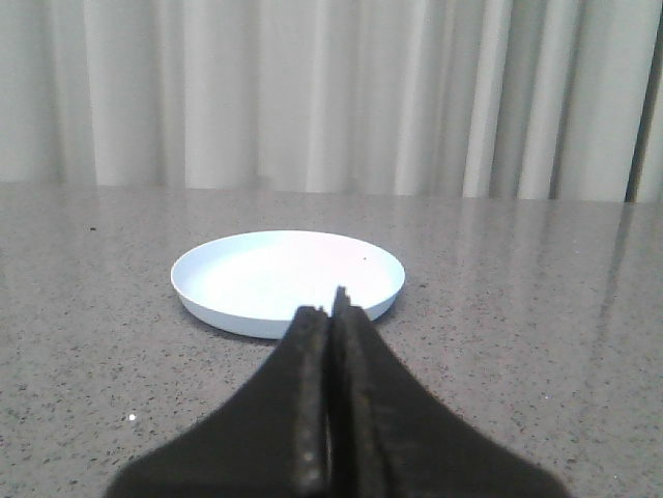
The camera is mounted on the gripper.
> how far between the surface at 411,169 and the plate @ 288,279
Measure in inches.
14.8 in.
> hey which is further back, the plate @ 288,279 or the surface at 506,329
The plate @ 288,279.
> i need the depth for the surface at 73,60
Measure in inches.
28.4 in.
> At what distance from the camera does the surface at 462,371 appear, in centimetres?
31.2 cm.
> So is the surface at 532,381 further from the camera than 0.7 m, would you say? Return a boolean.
False
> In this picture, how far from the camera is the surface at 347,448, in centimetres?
8.3 cm.
